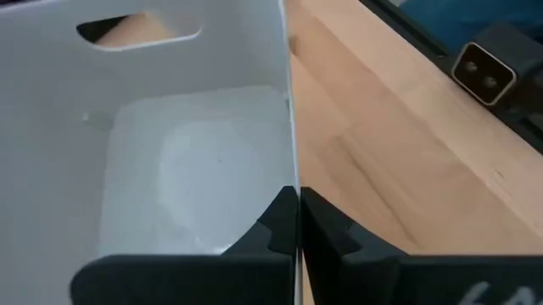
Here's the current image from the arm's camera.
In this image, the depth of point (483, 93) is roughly 20.6 cm.
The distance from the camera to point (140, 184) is 21.3 cm.
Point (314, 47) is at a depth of 29.6 cm.
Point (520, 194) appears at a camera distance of 19.5 cm.
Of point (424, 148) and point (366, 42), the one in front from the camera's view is point (424, 148).
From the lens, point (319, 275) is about 7.7 cm away.
